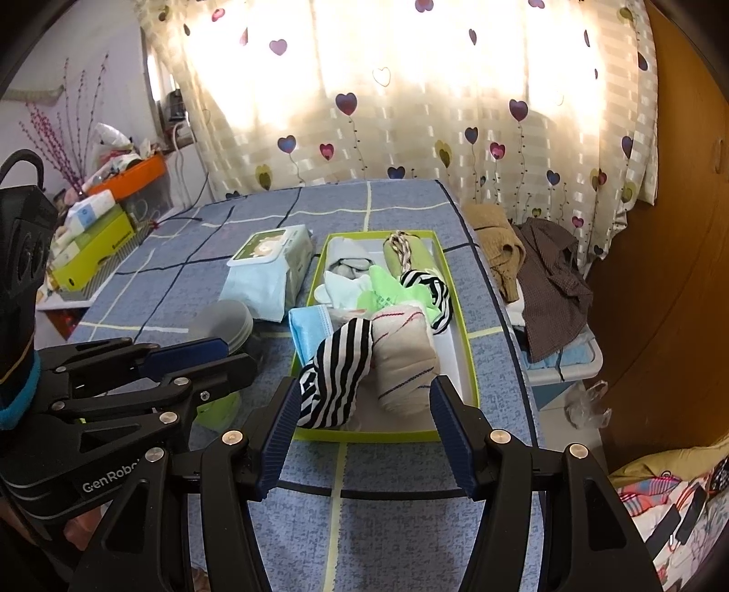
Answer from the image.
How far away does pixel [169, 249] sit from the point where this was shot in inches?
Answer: 19.9 inches
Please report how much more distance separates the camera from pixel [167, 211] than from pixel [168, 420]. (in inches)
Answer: 27.3 inches
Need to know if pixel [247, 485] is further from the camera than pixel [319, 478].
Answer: No
